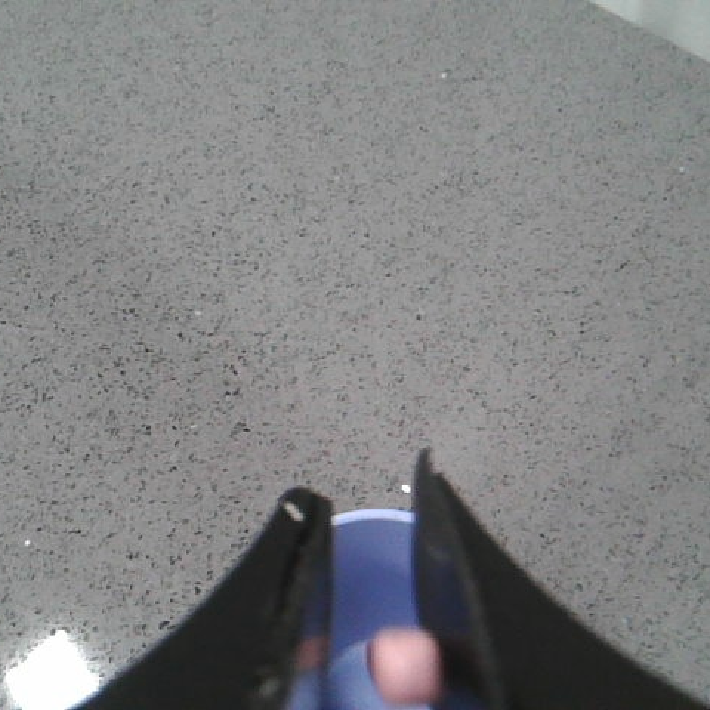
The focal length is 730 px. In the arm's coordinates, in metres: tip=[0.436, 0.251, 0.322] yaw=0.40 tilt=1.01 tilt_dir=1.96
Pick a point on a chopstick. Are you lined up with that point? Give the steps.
Chopstick: at (404, 666)
Where the gripper would land, going straight down: below the picture
Error right in the picture ≈ 0.004 m
Error up in the picture ≈ -0.018 m (as if seen from straight overhead; perspective puts the point's pixel above the landing spot)
Picture right, in the arm's axes = (cos(yaw), sin(yaw)) = (cos(0.40), sin(0.40)) = (0.921, 0.389)
Picture up, in the arm's axes = (-sin(yaw), cos(yaw)) = (-0.389, 0.921)
Move = error right × picture right + error up × picture up = 0.004 × (0.921, 0.389) + (-0.018) × (-0.389, 0.921) = (0.011, -0.015) m
Goal = tip + move = (0.436, 0.251) + (0.011, -0.015) = (0.447, 0.236) m
Length of the move = √(0.011² + (-0.015)²) = 0.019 m
Lined up (within 0.02 m)? 0.019 < 0.02, so yes
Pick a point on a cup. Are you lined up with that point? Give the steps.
Cup: at (374, 571)
Where the gripper would land, going straight down: below the picture
Error right in the picture ≈ 0.002 m
Error up in the picture ≈ 0.038 m
Picture right, in the arm's axes = (cos(yaw), sin(yaw)) = (cos(0.40), sin(0.40)) = (0.921, 0.389)
Picture up, in the arm's axes = (-sin(yaw), cos(yaw)) = (-0.389, 0.921)
Move = error right × picture right + error up × picture up = 0.002 × (0.921, 0.389) + 0.038 × (-0.389, 0.921) = (-0.013, 0.036) m
Goal = tip + move = (0.436, 0.251) + (-0.013, 0.036) = (0.423, 0.287) m
Length of the move = √((-0.013)² + 0.036²) = 0.038 m
Lined up (within 0.02 m)? 0.038 ≥ 0.02, so no
